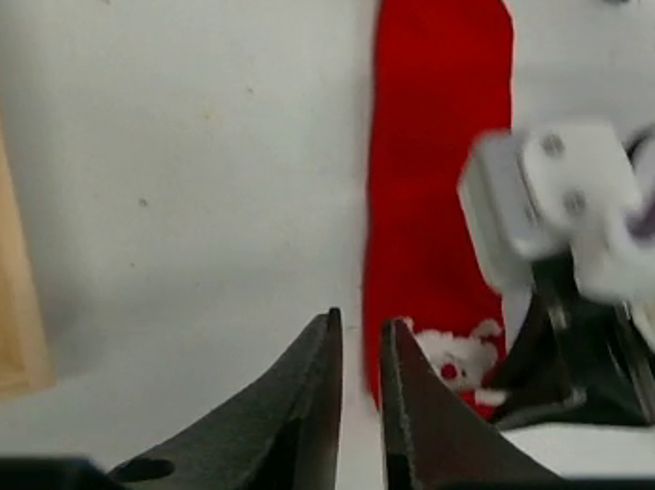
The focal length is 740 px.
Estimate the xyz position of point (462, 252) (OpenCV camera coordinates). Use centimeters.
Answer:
(6.6, 0.4, 35.5)

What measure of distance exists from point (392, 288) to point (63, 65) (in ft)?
0.53

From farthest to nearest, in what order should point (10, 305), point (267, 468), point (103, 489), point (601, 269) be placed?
point (10, 305) → point (601, 269) → point (267, 468) → point (103, 489)

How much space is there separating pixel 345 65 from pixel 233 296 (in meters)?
0.12

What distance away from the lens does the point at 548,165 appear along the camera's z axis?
200 mm

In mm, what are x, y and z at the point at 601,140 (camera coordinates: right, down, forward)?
(78, -30, 205)

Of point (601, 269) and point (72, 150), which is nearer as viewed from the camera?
point (601, 269)

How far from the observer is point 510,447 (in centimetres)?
8.4

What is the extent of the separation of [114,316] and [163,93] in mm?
85

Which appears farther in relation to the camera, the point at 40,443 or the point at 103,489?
the point at 40,443

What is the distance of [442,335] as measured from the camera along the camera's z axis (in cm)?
34.5

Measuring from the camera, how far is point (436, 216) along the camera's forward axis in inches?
13.72

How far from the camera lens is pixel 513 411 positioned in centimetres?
31.0

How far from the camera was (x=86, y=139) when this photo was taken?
270 mm

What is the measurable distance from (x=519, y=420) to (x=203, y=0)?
214 mm

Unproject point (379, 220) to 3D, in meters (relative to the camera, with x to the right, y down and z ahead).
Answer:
(0.024, -0.011, 0.332)

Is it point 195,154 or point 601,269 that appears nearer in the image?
point 601,269

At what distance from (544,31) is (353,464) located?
0.830 feet

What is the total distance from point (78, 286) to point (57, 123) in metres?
0.06

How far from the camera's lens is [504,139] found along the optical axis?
0.21 meters

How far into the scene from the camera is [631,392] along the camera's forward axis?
0.23 metres

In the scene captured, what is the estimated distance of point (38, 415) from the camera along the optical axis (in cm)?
25.8

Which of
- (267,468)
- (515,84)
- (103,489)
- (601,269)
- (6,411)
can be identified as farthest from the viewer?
(515,84)
